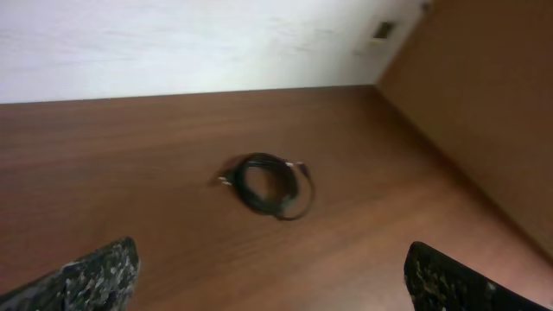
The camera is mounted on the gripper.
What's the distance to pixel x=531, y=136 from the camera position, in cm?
76.3 cm
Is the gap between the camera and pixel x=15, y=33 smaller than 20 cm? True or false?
false
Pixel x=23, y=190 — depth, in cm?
41.2 cm
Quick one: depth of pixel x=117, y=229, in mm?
422 mm
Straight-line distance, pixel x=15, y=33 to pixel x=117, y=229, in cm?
34.1 cm
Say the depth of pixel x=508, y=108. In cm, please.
79.5 cm
